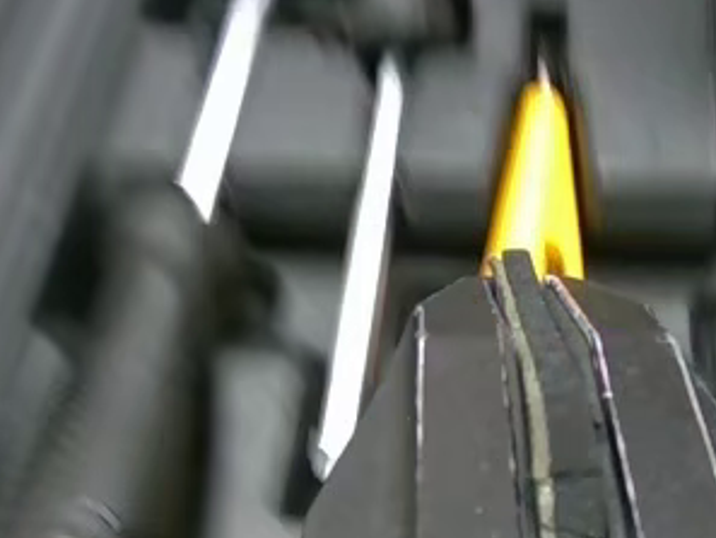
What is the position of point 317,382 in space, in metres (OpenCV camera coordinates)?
(-0.006, 0.016, 0.132)

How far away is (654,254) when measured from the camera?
138mm

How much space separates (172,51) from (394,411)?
4.28 inches

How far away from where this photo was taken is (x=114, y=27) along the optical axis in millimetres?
160

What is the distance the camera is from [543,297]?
0.258ft

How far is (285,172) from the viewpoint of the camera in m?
0.145

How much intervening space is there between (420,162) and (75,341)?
0.054 metres

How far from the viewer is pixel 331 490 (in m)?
0.064

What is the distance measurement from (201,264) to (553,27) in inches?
2.73

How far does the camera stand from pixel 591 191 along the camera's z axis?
5.34 inches

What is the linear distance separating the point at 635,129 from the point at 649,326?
71 millimetres

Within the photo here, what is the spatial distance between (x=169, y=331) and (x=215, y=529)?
0.028 metres

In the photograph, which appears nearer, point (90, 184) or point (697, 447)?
point (697, 447)

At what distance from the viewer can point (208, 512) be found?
121 millimetres

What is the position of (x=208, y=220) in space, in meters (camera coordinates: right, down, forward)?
(-0.021, -0.007, 0.142)

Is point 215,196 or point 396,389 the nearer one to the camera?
point 396,389

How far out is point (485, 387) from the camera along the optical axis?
0.224 ft

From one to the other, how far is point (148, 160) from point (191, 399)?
41 millimetres

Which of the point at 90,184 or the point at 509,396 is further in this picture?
the point at 90,184

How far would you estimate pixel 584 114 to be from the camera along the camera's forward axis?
0.463 feet

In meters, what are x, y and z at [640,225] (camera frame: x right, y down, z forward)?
(0.041, -0.006, 0.136)
